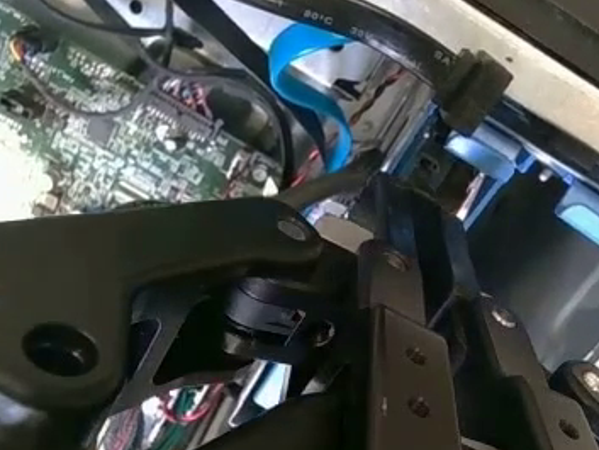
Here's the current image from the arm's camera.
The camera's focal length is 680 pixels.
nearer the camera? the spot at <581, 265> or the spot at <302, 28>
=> spot at <302, 28>
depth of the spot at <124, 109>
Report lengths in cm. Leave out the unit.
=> 31.2
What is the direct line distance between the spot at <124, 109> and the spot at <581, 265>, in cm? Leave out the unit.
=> 21.0
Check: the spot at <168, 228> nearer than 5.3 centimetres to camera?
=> no
